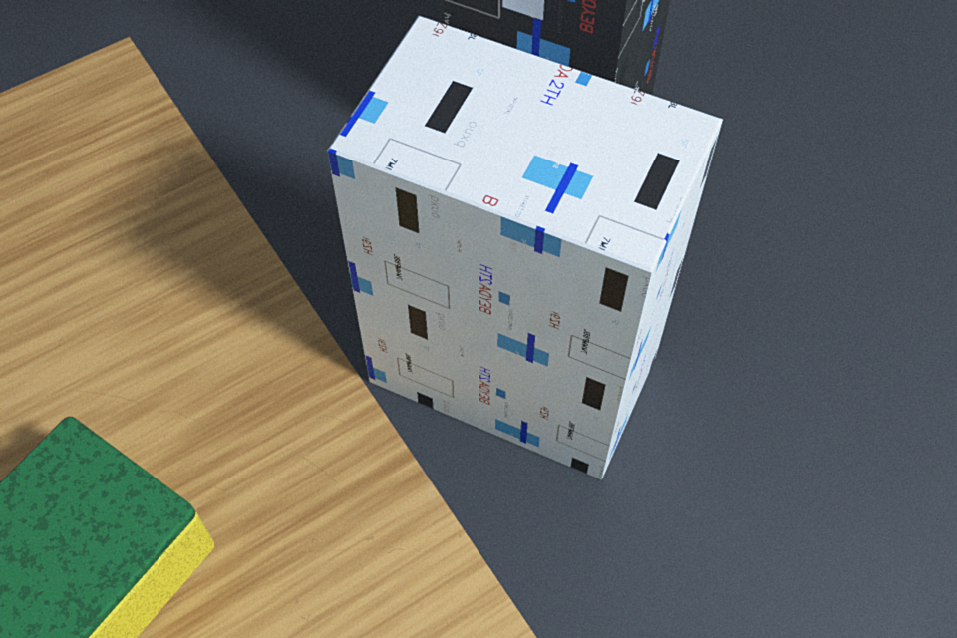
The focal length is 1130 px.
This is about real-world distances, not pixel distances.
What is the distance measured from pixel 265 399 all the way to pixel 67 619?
12.0 cm

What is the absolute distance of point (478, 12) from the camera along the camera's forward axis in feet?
1.401

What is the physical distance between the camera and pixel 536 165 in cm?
33.1

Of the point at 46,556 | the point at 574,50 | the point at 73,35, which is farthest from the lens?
the point at 73,35

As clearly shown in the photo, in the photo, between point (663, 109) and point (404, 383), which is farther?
point (404, 383)

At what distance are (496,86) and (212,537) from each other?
0.207 m

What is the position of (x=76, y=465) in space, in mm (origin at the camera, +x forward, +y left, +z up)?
(404, 144, -52)

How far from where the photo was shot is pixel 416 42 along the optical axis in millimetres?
356

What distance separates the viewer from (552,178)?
0.329 meters

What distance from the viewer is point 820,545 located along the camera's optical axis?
0.430 meters

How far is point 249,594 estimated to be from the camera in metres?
0.420

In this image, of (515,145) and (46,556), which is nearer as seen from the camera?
(515,145)

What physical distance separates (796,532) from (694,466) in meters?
0.046

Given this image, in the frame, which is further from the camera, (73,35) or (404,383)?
(73,35)

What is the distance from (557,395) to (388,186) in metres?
0.107

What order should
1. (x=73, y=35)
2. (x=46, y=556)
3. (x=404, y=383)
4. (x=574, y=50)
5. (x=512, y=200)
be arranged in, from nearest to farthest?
1. (x=512, y=200)
2. (x=46, y=556)
3. (x=574, y=50)
4. (x=404, y=383)
5. (x=73, y=35)

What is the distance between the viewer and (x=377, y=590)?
1.380 feet

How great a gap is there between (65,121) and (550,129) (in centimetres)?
29.6

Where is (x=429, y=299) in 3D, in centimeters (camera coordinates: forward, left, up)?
(38.3, 1.7, 0.7)

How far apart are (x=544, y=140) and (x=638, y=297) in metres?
0.055

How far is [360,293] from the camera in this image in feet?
1.321

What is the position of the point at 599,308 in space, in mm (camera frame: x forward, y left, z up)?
(340, -37, 3)

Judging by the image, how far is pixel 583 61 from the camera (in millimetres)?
424
